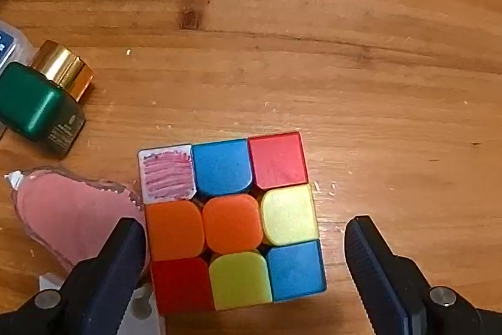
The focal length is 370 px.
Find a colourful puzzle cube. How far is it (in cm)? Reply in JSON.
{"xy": [232, 223], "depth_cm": 10.8}
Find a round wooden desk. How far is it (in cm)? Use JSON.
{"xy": [391, 39], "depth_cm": 19.2}
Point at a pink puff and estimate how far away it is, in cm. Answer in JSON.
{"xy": [64, 214], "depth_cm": 13.7}
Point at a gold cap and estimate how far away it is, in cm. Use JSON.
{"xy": [63, 70], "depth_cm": 14.1}
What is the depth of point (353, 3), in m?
0.197
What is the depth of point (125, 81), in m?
0.173
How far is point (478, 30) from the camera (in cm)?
20.2
